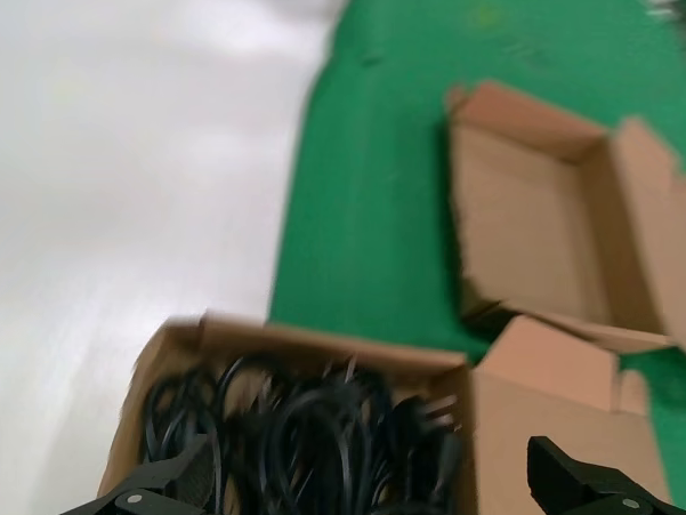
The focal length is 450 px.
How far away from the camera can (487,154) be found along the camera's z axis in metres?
0.498

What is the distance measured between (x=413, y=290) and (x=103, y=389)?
24.3 cm

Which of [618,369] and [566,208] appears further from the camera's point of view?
[566,208]

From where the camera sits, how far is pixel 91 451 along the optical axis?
26.0 centimetres

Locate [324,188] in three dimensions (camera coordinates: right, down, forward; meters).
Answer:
(-0.016, -0.061, 0.399)

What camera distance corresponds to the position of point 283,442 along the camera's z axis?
0.813ft

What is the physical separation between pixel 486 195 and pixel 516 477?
0.898ft

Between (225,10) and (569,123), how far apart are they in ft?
1.280

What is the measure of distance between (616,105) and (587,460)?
0.530m

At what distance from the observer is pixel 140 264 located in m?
0.318

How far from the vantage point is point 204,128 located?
1.273 feet

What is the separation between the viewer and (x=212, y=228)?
34.9cm

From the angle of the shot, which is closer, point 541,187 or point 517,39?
point 541,187

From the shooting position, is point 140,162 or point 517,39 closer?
point 140,162

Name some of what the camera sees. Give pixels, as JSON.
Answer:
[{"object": "cords", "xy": [312, 440]}]

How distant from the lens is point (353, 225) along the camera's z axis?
1.288 feet

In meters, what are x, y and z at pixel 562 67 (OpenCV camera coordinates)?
(0.314, -0.272, 0.641)

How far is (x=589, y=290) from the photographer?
46.1 centimetres
